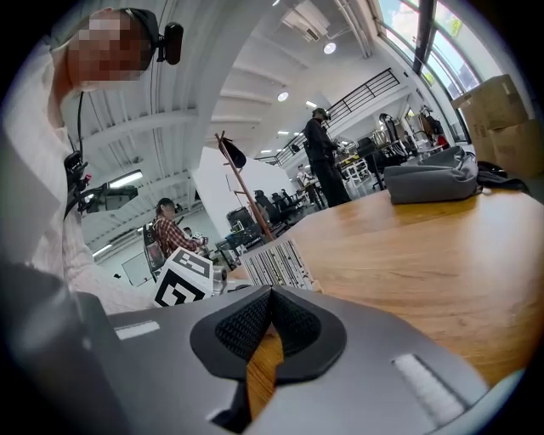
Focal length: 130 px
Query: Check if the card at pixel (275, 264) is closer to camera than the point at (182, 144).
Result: Yep.
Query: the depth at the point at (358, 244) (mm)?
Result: The depth is 299mm.
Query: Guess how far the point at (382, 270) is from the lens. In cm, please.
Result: About 18.2cm from the camera.
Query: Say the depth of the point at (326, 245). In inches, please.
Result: Somewhere near 15.4in.
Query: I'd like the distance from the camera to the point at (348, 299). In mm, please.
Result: The point at (348, 299) sits about 173mm away.
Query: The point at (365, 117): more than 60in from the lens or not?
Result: Yep.
